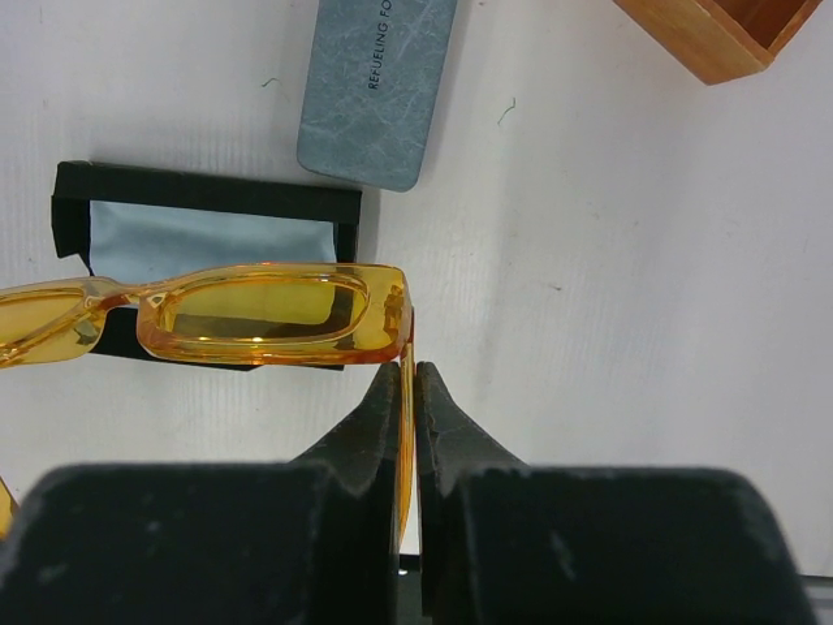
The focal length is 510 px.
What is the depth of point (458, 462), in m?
0.077
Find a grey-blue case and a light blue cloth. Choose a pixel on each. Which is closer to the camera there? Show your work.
Grey-blue case: pixel (380, 51), depth ≈ 25.2 cm
Light blue cloth: pixel (139, 244), depth ≈ 28.9 cm
Compare the depths: 25.2 < 28.9
Closer: grey-blue case
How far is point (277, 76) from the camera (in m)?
0.282
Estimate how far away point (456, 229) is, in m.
0.310
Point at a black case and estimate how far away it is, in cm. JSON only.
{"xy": [82, 181], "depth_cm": 26.4}
